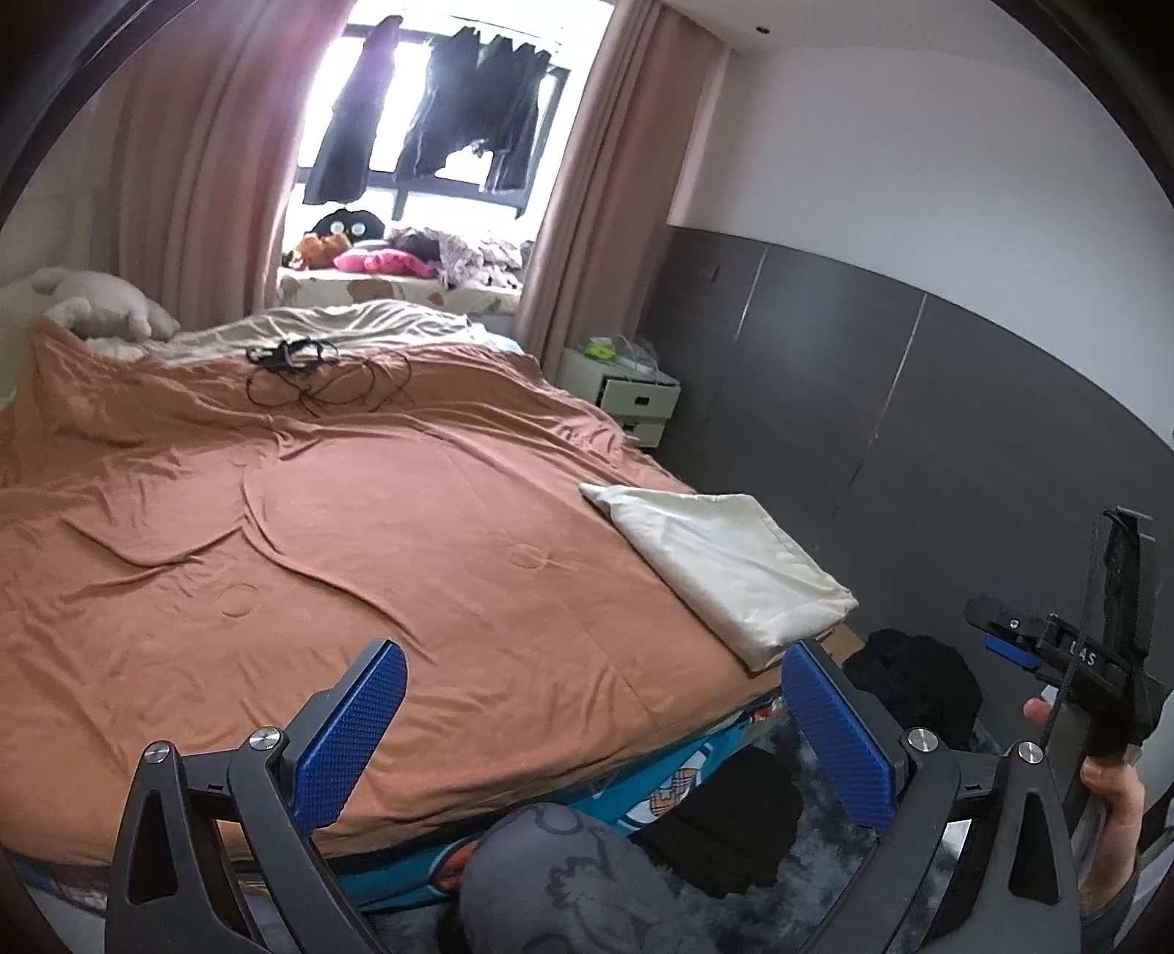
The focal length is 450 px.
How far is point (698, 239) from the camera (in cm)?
180.4
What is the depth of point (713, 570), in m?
0.628
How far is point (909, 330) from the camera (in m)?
1.116
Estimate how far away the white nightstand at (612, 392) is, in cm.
202.1
